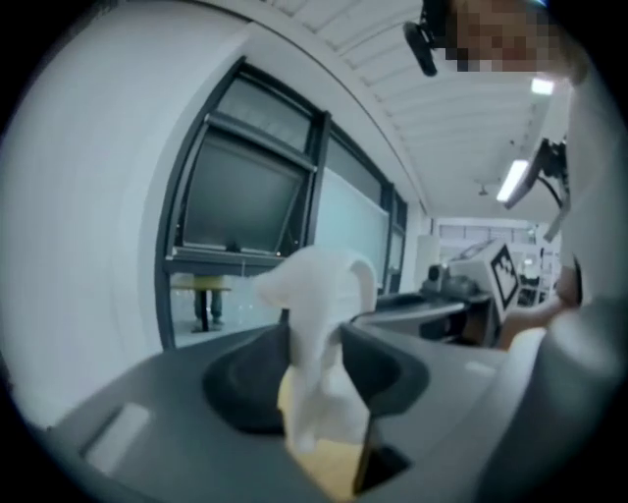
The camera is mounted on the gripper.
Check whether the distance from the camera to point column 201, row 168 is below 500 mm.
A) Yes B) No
B
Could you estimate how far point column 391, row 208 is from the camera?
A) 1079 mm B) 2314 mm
B
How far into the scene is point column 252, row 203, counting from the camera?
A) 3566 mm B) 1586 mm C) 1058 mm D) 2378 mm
C
